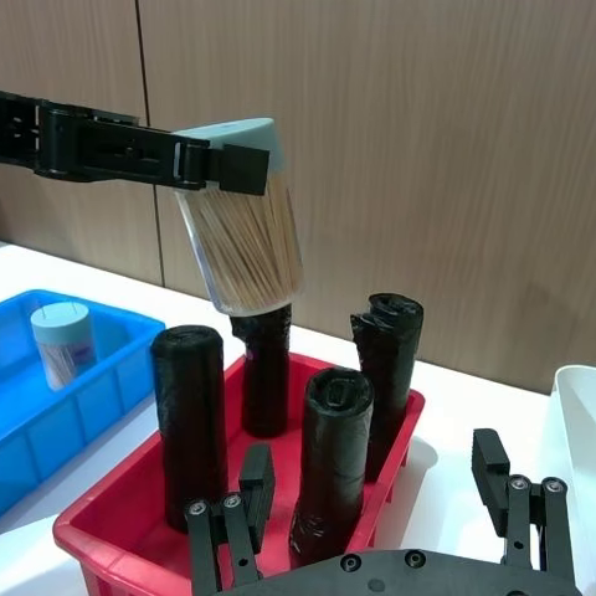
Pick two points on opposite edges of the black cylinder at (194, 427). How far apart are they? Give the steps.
Actual size ≈ 4.1 cm
Opposite edges: (160, 431), (223, 425)
Size in pixels = √((223 − 160)² + (431 − 425)²) = 63 px
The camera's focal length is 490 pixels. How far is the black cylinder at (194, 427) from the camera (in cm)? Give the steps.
Distance = focal length × actual size ÷ size in pixels = 490 × 4.1 ÷ 63 = 31.9 cm
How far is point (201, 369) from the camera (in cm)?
31.2
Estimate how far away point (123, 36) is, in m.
0.596
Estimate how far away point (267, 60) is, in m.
0.546
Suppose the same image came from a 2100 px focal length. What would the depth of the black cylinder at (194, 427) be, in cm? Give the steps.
Distance = focal length × actual size ÷ size in pixels = 2100 × 4.1 ÷ 63 = 136.7 cm
